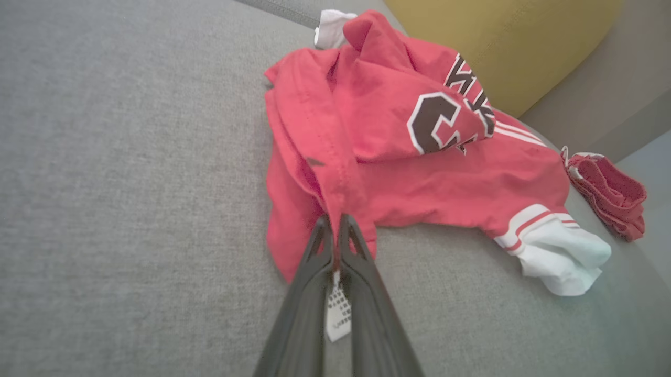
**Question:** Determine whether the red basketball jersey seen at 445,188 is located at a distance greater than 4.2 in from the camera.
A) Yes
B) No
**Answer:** A

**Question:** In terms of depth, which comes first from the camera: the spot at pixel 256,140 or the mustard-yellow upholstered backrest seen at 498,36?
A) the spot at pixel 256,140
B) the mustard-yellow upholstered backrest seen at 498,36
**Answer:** A

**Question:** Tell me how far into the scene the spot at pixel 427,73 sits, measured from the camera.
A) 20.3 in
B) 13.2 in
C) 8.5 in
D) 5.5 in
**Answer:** C

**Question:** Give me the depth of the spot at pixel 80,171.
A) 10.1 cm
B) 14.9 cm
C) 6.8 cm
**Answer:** A

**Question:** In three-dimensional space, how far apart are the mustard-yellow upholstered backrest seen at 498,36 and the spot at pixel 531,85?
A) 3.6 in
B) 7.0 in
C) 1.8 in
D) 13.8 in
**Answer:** B

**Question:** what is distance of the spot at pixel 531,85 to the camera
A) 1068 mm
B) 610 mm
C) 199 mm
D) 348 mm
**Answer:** B

